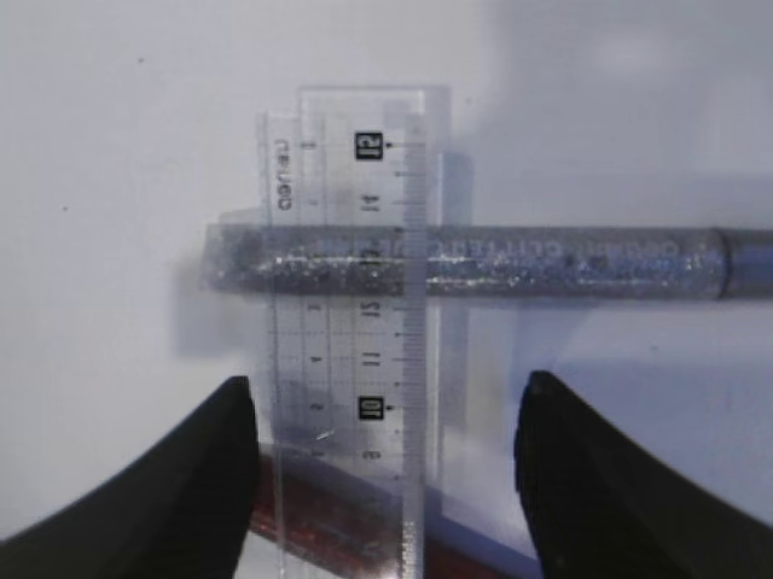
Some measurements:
jaw tip to the silver glitter glue pen at column 483, row 261 distance ... 34 millimetres
the red pen at column 327, row 520 side relative to gripper (left/right) ... left
Wrist camera up/down from the tool axis toward the red pen at column 327, row 520 ... down
depth at the red pen at column 327, row 520 ... 128 millimetres
